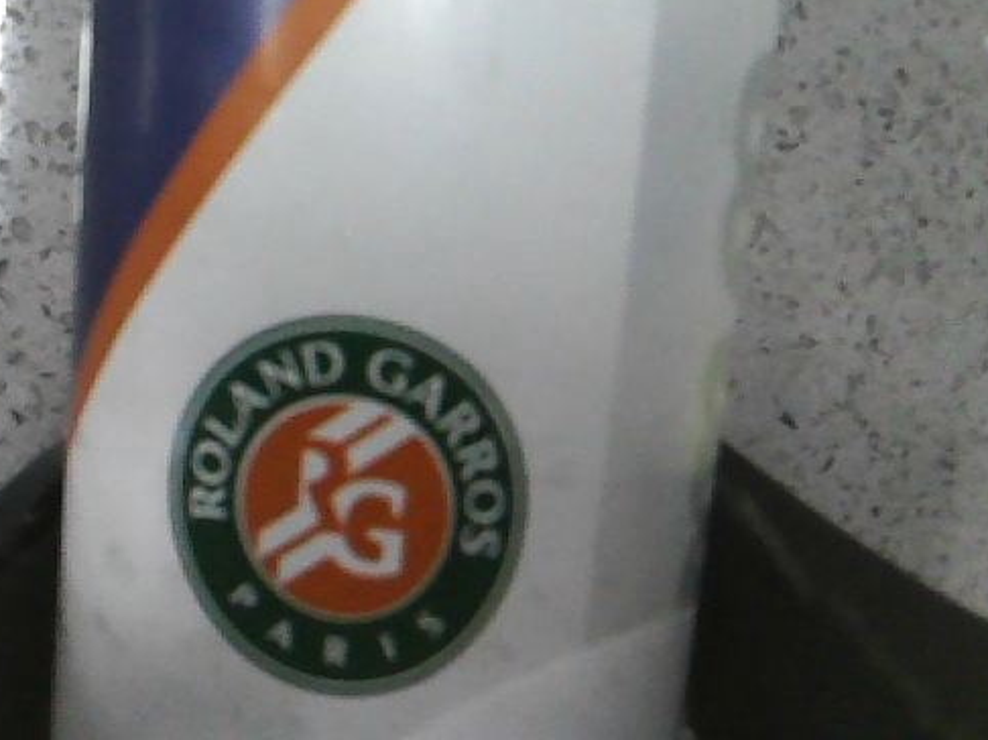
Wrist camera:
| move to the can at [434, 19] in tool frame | right 0.1 inches, up 2.4 inches, back 1.1 inches |
